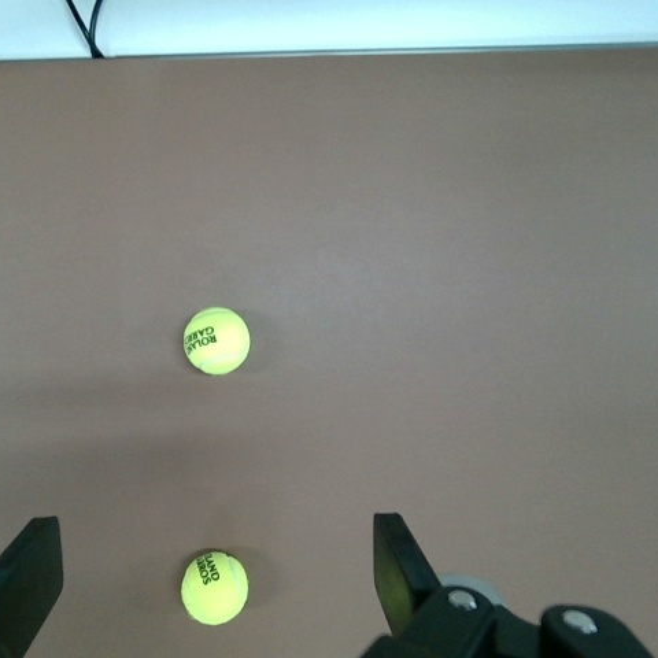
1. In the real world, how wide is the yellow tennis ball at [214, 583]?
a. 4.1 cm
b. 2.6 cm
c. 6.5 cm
c. 6.5 cm
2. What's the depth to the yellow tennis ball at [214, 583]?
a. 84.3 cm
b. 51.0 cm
b. 51.0 cm
